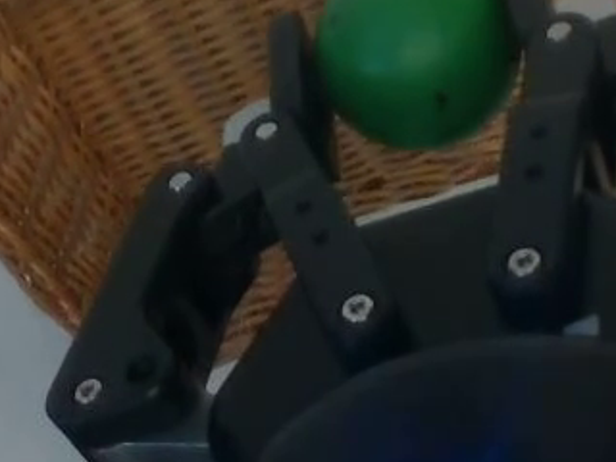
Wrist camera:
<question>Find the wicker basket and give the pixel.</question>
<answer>(133, 87)</answer>
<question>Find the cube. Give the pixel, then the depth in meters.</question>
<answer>I don't see any cube in this image.</answer>
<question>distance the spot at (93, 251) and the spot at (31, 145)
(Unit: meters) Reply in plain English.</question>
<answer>Straight-line distance, the spot at (93, 251) to the spot at (31, 145): 0.052 meters.</answer>
